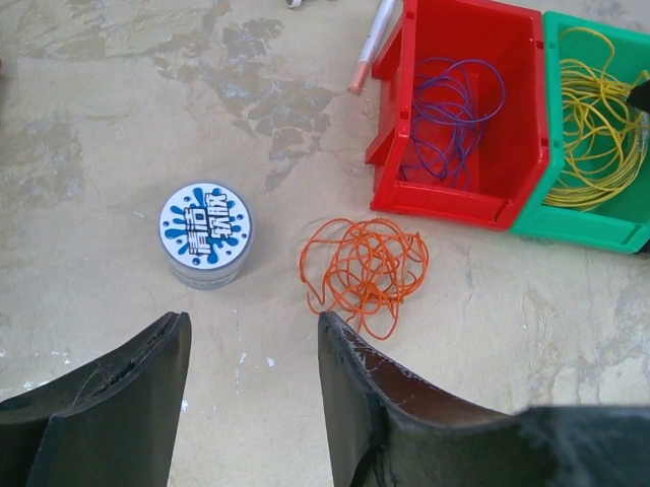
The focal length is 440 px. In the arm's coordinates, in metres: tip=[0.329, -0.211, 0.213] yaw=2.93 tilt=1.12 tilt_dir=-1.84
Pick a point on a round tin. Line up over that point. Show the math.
Round tin: at (204, 220)
Going straight down, the gripper lands at: (228, 352)
Offset right in the picture ≈ -0.021 m
Offset up in the picture ≈ 0.080 m
Picture right, in the arm's axes = (cos(yaw), sin(yaw)) = (cos(2.93), sin(2.93)) = (-0.978, 0.210)
Picture up, in the arm's axes = (-sin(yaw), cos(yaw)) = (-0.210, -0.978)
Move = offset right × picture right + offset up × picture up = -0.021 × (-0.978, 0.210) + 0.080 × (-0.210, -0.978) = (0.004, -0.083) m
New position = tip + move = (0.329, -0.211) + (0.004, -0.083) = (0.333, -0.294) m
Length of the move = √(0.004² + (-0.083)²) = 0.083 m
Lined up to begin with (within 0.02 m)? 0.083 ≥ 0.02, so no
